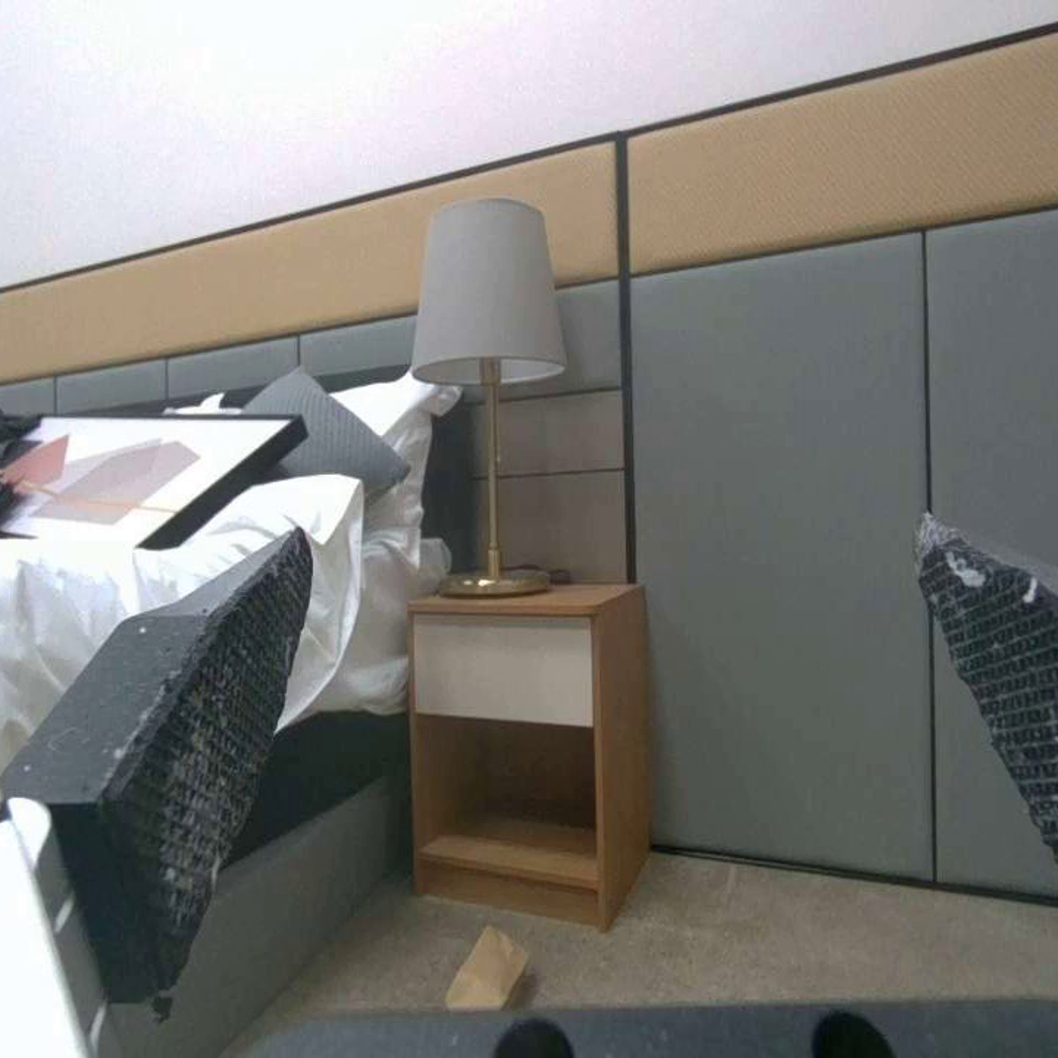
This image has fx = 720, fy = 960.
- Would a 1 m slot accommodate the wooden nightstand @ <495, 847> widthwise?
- yes
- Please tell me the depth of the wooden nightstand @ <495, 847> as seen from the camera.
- 1.38 m
